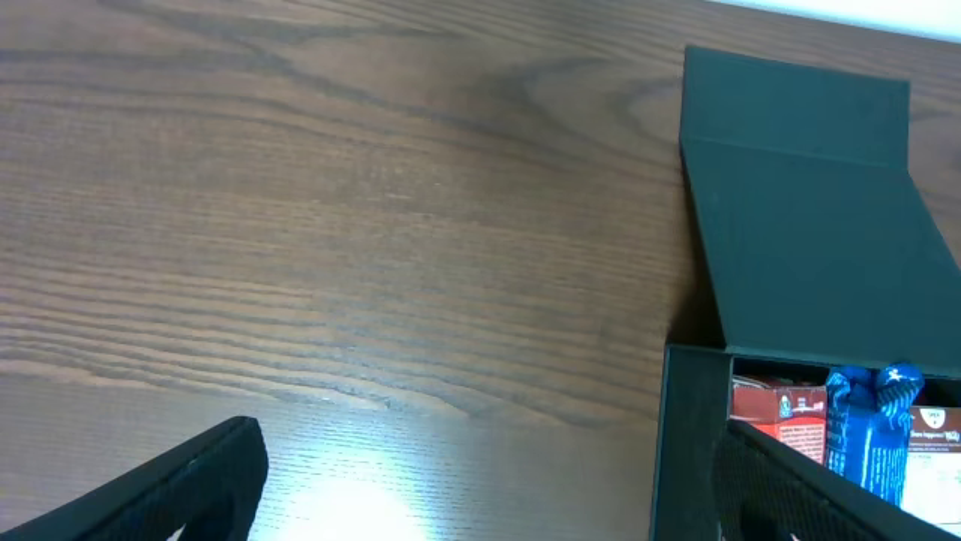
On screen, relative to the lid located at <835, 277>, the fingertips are lower.
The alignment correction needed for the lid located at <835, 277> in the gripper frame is 24.4 cm to the right and 7.9 cm down.
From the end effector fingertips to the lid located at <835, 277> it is 34.5 cm.
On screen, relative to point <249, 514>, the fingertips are higher.
